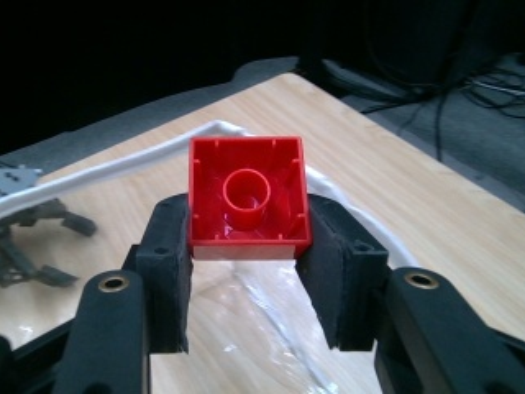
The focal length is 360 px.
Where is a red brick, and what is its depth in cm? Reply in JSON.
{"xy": [246, 196], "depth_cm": 10.8}
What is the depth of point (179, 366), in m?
0.327
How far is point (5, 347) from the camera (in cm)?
5.5
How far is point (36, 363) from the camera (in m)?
0.060
